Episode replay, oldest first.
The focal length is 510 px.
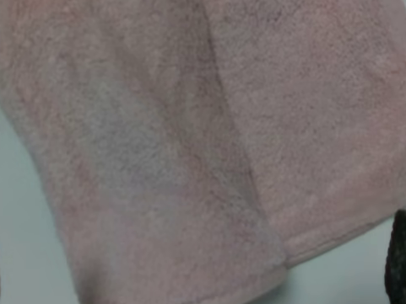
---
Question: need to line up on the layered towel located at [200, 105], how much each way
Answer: 0.006 meters to the right, then 0.006 meters up

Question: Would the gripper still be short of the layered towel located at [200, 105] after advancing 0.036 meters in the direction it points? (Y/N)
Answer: Y

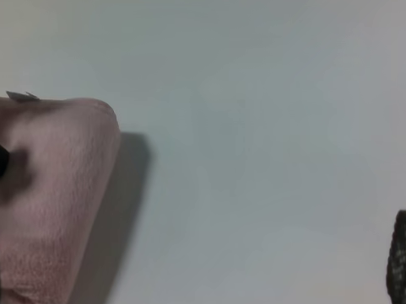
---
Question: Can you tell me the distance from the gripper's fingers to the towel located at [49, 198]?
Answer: about 0.254 meters

